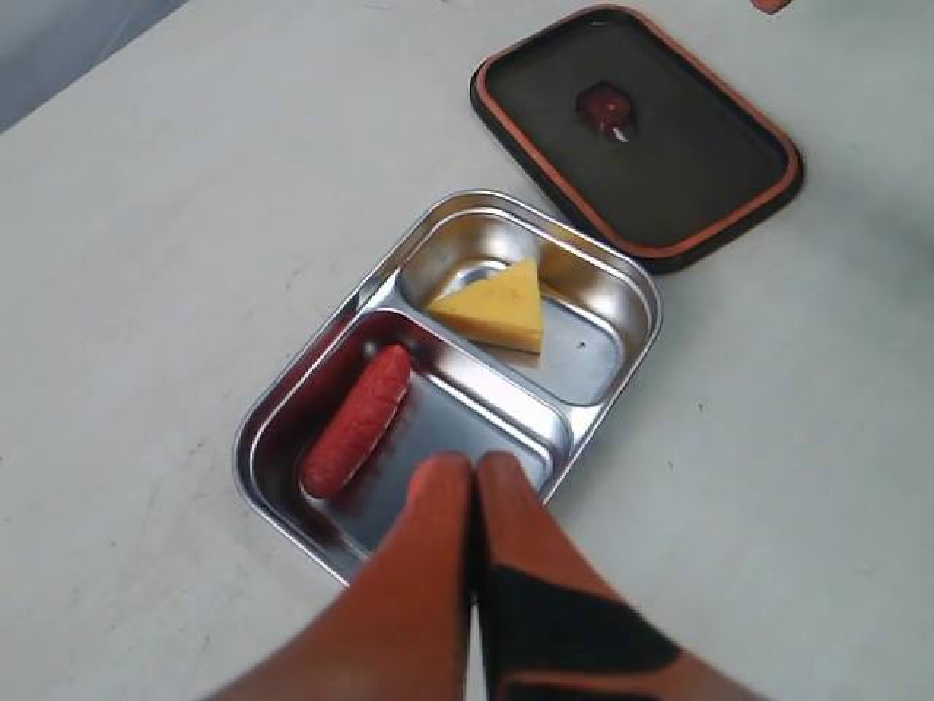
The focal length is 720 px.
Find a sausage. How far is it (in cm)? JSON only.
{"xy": [368, 409], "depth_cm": 40.2}
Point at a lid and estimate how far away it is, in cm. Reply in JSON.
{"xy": [644, 146], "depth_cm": 50.2}
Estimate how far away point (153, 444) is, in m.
0.43
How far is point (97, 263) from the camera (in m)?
0.50
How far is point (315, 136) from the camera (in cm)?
53.9
